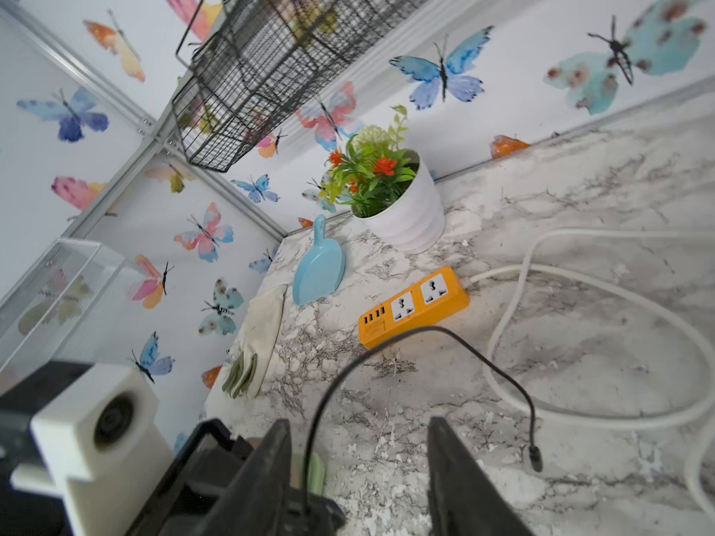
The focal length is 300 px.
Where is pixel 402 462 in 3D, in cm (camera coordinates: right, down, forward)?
(5.0, 20.3, 33.9)

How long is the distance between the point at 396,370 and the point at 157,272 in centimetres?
62.8

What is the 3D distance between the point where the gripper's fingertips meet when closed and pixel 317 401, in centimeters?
40.3

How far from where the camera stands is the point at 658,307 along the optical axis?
26.4 cm

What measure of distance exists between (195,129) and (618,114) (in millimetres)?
774

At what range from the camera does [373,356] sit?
1.452ft

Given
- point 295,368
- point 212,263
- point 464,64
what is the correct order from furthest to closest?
point 212,263
point 295,368
point 464,64

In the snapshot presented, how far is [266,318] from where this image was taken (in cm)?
68.0

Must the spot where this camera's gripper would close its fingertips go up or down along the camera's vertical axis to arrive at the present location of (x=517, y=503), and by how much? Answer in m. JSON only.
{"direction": "down", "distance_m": 0.138}

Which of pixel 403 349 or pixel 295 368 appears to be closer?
pixel 403 349

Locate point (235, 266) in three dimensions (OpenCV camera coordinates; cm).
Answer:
(-35.1, -0.3, 85.0)

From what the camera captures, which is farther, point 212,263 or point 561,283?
point 212,263

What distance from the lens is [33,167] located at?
568mm

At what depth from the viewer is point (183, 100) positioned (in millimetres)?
584

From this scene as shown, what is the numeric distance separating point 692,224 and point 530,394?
210mm

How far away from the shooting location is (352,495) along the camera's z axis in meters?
0.355

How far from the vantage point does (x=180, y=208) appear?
75.9 cm

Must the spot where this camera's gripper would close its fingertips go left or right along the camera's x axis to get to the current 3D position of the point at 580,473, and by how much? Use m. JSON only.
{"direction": "right", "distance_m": 0.181}

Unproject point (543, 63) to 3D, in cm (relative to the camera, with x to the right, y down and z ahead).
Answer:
(24.2, -25.0, 39.7)

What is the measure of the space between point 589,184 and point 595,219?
0.052m

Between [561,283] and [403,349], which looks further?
[403,349]

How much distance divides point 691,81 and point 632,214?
0.617 feet

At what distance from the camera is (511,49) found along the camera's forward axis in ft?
1.302

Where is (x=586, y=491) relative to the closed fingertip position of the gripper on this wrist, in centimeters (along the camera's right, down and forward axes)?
(18.0, 11.3, 14.4)

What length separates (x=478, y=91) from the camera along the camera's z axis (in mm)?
449

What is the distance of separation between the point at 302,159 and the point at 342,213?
16.7 cm

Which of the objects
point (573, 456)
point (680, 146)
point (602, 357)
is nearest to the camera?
point (573, 456)
